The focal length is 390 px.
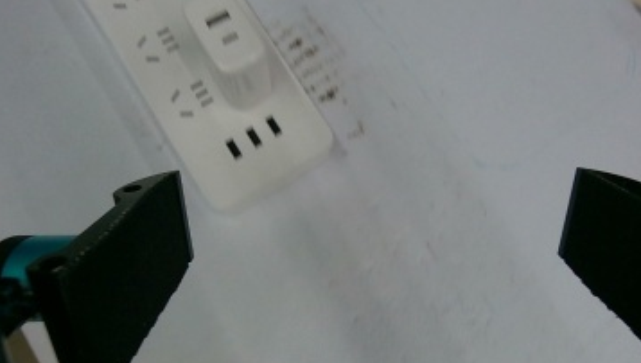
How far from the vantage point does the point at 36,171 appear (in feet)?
0.833

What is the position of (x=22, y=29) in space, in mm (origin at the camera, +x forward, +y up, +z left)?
(271, 103, 202)

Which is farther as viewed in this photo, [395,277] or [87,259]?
[395,277]

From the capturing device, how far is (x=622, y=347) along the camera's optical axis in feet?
0.851

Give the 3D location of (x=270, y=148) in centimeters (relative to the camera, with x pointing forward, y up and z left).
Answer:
(23.9, 2.0, 3.0)

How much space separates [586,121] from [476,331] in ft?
0.595

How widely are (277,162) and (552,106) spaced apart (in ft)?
0.706

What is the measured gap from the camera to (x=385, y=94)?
11.12 inches

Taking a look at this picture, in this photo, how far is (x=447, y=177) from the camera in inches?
10.78

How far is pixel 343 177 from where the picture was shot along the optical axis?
26.8 centimetres

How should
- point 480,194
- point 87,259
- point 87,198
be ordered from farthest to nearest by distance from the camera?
point 480,194, point 87,198, point 87,259

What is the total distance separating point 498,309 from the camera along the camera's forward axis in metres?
0.258

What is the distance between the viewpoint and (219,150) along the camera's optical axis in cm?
23.6

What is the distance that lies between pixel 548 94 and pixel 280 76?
0.205 m

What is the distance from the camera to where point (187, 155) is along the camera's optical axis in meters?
0.234

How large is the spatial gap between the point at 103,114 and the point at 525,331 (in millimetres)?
318

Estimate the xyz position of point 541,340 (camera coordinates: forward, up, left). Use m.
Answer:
(0.256, -0.108, -0.150)

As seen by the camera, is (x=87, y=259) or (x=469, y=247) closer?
(x=87, y=259)

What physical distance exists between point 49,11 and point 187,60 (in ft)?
0.380

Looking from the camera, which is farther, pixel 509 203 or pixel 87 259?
pixel 509 203

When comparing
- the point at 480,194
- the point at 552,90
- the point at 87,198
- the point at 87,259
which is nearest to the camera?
the point at 87,259

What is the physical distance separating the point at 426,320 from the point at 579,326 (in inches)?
4.30

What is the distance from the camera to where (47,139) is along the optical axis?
25.8cm
